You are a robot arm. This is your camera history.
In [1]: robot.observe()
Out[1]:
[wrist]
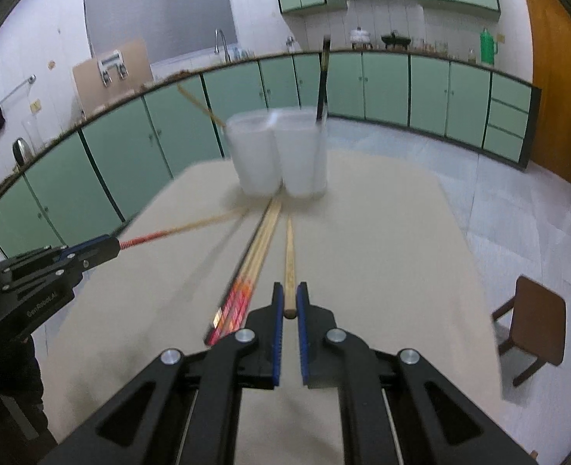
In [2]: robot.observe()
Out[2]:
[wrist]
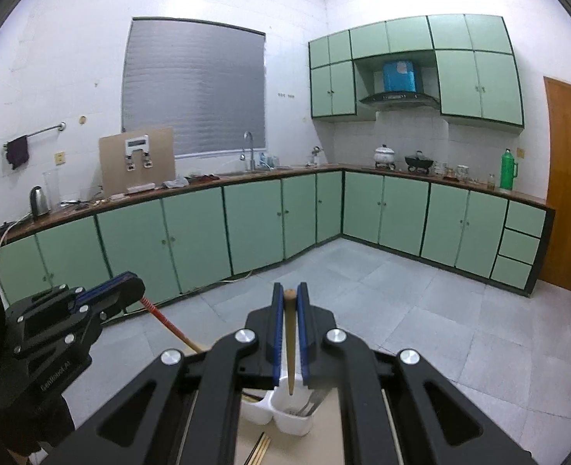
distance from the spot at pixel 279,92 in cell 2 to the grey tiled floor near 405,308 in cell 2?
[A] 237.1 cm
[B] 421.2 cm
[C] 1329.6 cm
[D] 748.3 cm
A
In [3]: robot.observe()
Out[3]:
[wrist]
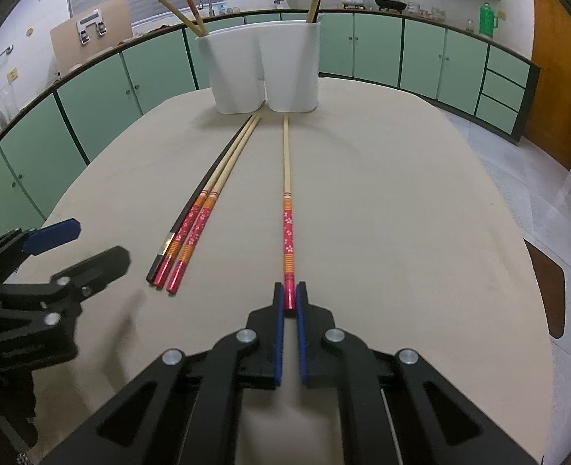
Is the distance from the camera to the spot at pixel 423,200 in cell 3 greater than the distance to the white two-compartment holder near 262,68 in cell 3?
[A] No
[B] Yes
A
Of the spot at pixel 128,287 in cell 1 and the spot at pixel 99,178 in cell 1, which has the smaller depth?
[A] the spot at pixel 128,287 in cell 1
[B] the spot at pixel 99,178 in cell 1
A
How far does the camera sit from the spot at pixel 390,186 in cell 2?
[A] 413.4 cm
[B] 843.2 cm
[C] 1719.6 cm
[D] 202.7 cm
D
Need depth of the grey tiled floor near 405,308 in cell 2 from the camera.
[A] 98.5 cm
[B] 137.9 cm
B
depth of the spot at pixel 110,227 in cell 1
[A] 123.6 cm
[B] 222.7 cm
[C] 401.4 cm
A
